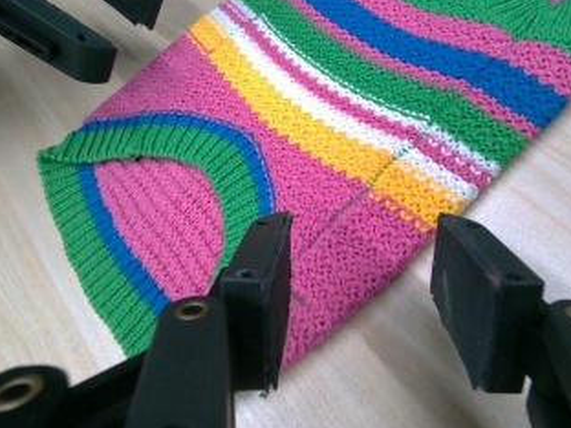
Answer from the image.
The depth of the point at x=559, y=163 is 12.4 centimeters.
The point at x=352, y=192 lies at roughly 13.7 centimeters from the camera.
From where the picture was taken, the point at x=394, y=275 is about 12.5 centimeters away.
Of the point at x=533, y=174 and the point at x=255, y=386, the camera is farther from the point at x=533, y=174.
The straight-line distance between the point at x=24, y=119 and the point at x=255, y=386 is 22.6 centimeters.
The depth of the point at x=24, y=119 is 23.4 centimeters.
